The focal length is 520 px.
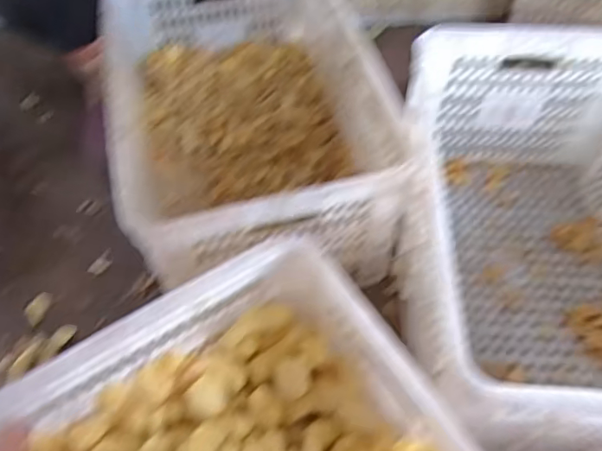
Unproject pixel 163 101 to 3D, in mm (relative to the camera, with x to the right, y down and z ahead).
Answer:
(-233, -211, 860)

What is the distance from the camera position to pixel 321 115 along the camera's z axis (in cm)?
90.2

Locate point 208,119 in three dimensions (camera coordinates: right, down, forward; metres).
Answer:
(-0.158, -0.183, 0.877)

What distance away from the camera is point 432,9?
116.8 cm

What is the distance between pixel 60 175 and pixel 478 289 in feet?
2.49

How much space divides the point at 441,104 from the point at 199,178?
16.26 inches

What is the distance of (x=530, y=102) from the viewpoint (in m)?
0.83

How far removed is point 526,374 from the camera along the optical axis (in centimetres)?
74.9

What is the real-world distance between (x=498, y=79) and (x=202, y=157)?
488mm

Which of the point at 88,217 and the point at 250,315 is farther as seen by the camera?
the point at 88,217

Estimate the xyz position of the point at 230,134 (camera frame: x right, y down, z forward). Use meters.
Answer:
(-0.121, -0.158, 0.879)

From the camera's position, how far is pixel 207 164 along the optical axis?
847 millimetres

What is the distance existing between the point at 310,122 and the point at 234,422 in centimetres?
52.7

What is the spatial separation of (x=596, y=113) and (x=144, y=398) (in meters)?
0.79

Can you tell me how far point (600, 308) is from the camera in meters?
0.78

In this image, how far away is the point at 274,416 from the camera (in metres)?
0.57

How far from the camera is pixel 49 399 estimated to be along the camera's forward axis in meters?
0.51

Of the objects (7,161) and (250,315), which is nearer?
(250,315)

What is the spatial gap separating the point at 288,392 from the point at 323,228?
206 mm

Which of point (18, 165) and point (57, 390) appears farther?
point (18, 165)

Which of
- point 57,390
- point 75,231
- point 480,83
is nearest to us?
point 57,390

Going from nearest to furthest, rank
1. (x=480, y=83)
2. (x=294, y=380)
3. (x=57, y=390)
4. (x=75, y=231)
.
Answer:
1. (x=57, y=390)
2. (x=294, y=380)
3. (x=480, y=83)
4. (x=75, y=231)

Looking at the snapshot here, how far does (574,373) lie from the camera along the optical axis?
733 millimetres
